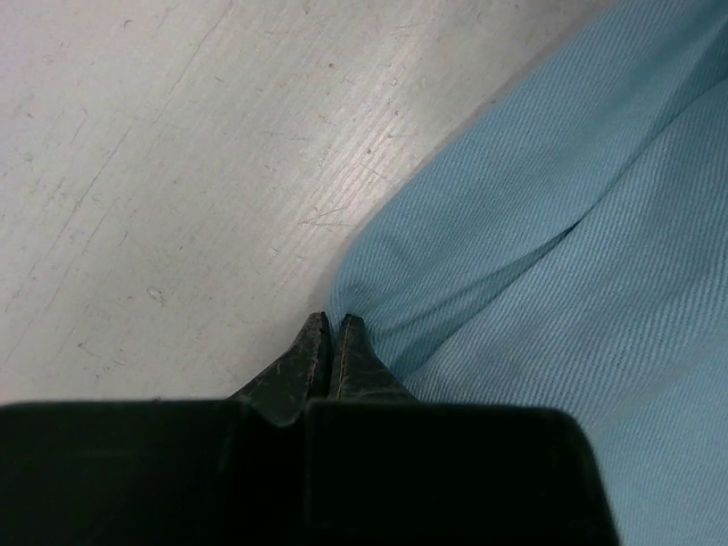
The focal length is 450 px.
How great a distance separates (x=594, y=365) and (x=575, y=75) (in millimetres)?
88

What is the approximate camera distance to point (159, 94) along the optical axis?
0.148m

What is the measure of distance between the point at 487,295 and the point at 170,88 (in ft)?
0.412

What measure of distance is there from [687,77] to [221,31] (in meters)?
0.149

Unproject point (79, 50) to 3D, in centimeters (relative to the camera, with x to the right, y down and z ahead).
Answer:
(-9.3, -7.6, 14.8)

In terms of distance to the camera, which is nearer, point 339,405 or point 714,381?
point 339,405

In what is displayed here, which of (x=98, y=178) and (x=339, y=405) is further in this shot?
(x=98, y=178)

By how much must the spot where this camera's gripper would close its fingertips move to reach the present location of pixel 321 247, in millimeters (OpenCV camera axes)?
(-6, -27, 1)

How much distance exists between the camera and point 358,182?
0.485 ft

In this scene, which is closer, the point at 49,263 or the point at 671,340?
the point at 671,340

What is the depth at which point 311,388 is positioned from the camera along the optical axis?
3.43 inches

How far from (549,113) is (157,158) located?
5.02 inches

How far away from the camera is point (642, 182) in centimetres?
13.9

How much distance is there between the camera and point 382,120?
14.6cm

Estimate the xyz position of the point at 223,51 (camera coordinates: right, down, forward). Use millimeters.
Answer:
(-43, -74, 146)

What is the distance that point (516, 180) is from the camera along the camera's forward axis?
140mm

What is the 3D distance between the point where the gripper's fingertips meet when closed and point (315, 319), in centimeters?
1.4

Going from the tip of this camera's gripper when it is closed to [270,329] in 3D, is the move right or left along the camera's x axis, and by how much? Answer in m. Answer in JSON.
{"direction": "left", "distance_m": 0.024}

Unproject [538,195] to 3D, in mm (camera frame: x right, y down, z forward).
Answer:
(58, -26, 140)

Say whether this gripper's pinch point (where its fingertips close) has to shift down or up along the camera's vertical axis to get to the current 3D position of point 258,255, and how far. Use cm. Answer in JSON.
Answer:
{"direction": "up", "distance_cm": 2.4}

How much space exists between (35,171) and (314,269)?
0.333 feet

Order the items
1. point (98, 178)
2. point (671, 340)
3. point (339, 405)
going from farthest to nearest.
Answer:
point (98, 178), point (671, 340), point (339, 405)

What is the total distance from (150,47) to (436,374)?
0.143m

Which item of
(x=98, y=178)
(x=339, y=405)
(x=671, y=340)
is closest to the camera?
(x=339, y=405)

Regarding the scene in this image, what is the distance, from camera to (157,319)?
15.3 centimetres

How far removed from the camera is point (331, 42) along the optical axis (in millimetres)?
145

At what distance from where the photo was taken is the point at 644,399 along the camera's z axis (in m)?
0.137
